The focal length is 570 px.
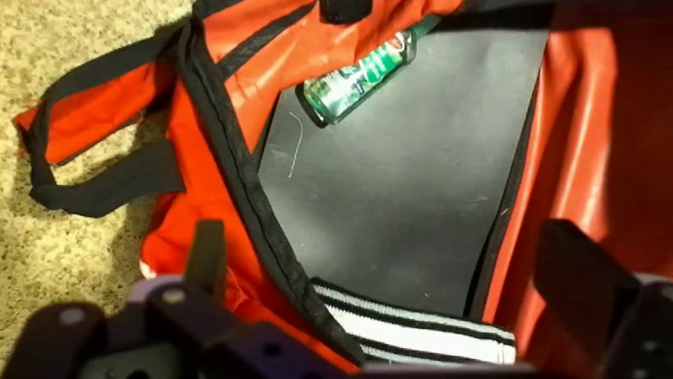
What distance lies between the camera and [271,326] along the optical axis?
0.320ft

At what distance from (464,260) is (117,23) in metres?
0.325

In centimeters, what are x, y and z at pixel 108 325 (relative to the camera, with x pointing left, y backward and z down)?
(4.4, -10.8, 2.6)

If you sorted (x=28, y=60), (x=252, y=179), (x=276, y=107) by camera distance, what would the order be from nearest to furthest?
(x=252, y=179) → (x=28, y=60) → (x=276, y=107)

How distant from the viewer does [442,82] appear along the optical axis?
18.07 inches

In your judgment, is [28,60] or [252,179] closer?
[252,179]

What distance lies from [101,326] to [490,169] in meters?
0.417

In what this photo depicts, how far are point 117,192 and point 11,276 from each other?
0.135 meters

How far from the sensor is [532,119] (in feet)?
1.608

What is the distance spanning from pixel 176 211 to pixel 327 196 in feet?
0.475

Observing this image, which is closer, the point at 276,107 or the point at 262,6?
the point at 262,6

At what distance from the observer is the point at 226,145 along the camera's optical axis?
0.331m

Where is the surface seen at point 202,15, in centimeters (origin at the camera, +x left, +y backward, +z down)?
(8.1, -33.8, -10.5)

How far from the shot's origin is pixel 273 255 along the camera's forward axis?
0.312 meters

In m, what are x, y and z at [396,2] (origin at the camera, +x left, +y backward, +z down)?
(-0.038, -0.382, -0.123)

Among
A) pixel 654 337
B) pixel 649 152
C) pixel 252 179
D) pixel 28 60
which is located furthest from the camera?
pixel 649 152

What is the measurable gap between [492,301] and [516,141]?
13.4 cm

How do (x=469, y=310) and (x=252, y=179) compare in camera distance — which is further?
(x=469, y=310)

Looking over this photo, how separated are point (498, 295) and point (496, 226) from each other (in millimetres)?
60

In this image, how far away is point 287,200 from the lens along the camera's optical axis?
16.82 inches

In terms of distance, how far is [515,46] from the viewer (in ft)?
1.559

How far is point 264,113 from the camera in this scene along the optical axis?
378mm

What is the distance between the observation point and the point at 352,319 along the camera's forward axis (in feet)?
1.207
